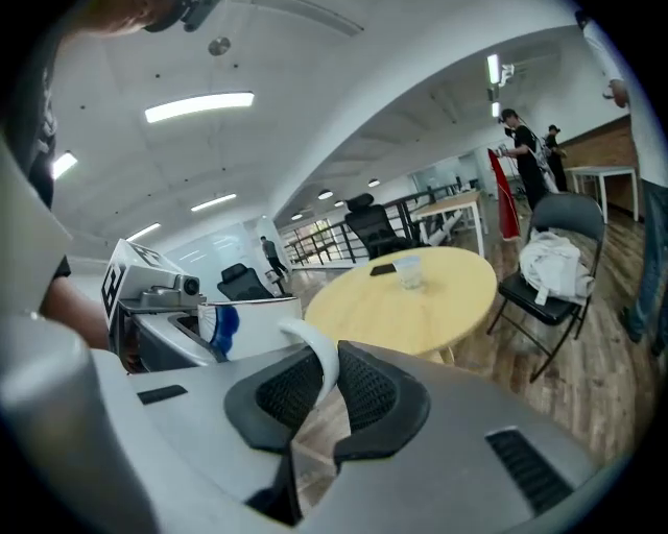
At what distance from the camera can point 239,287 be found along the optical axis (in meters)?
1.787

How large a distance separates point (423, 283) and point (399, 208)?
6.092 ft

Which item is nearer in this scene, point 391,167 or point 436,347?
point 436,347

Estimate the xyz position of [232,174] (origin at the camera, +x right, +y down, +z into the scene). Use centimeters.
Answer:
(-303.4, -273.8, 397.8)

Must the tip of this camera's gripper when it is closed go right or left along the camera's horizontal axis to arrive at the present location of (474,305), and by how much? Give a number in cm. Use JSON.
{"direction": "right", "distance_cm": 28.3}

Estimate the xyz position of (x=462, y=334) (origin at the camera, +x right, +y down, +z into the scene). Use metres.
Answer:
(0.215, 0.115, 0.202)

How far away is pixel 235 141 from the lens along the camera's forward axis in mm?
2783

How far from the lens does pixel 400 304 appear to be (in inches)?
14.29

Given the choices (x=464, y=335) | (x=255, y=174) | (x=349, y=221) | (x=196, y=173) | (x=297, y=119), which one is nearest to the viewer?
(x=464, y=335)

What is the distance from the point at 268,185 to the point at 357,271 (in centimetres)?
516.9

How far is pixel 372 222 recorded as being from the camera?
150.4cm

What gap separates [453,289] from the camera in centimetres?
31.3

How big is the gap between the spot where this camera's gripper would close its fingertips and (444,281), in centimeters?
39.4

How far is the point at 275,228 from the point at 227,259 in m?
1.983

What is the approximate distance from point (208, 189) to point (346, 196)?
5.083 m

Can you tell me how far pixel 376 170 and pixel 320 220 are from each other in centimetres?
314.3

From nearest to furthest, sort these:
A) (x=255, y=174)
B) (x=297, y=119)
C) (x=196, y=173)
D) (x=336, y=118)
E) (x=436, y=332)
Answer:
(x=436, y=332) < (x=336, y=118) < (x=297, y=119) < (x=196, y=173) < (x=255, y=174)

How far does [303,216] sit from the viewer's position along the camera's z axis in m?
5.861

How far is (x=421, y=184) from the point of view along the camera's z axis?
580.9 centimetres

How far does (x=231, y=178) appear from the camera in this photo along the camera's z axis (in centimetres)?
413.2

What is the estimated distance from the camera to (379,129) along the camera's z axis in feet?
12.164

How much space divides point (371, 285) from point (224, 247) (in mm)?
5549

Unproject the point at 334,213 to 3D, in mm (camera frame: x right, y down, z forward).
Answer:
(116, -2097, 6313)

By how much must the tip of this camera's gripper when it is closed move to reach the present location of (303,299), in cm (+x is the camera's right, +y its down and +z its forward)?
(-50.3, 58.8, 266.0)

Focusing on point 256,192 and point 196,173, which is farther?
point 256,192

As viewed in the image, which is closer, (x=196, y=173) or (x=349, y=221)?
(x=349, y=221)

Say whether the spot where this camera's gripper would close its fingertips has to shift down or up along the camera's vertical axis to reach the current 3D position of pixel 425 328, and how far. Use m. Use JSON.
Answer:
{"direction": "down", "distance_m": 0.067}
